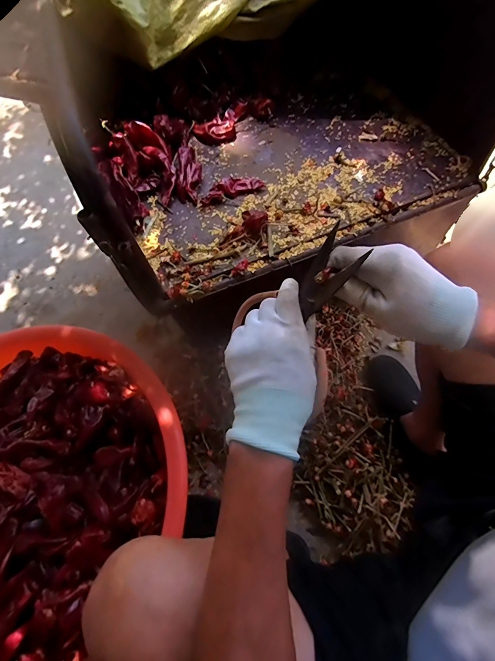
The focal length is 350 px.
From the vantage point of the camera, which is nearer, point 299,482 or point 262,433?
point 262,433

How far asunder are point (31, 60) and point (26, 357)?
1.691 ft

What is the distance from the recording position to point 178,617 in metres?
0.294

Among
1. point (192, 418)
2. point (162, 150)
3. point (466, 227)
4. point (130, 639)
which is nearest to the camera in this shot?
point (130, 639)

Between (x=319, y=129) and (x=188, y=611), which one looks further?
(x=319, y=129)

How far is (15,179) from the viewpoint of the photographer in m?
1.211

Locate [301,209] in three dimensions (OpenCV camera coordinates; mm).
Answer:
(84, -187, 515)

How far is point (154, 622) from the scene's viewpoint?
11.32 inches

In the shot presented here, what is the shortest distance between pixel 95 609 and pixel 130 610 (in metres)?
0.041

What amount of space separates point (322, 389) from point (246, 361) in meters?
0.074

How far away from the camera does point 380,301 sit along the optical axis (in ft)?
0.925

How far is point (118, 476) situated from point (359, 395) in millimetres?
507

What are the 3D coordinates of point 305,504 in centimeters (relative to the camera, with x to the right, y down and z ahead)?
(11.6, 34.1, 72.6)

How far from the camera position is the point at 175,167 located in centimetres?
56.4

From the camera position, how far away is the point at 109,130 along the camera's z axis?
0.548 meters

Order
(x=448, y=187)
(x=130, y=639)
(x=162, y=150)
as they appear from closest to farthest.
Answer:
(x=130, y=639) → (x=448, y=187) → (x=162, y=150)

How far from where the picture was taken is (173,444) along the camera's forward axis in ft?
1.955

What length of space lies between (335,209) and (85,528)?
0.617 metres

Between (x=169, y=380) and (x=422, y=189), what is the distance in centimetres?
62.3

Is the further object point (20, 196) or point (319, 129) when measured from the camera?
point (20, 196)

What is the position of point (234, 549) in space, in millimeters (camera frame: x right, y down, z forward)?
(-9, 162, 279)

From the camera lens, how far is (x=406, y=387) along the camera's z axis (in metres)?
0.735

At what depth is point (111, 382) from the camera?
2.108 ft
